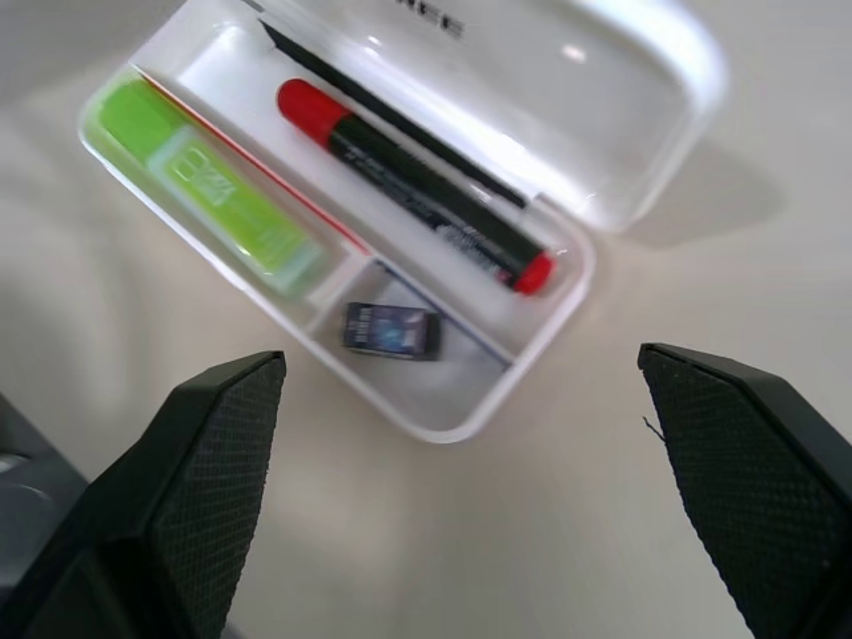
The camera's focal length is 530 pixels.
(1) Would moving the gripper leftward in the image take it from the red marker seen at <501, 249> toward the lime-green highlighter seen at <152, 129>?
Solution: yes
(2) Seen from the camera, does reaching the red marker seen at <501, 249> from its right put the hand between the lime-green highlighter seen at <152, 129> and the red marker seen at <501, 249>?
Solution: no
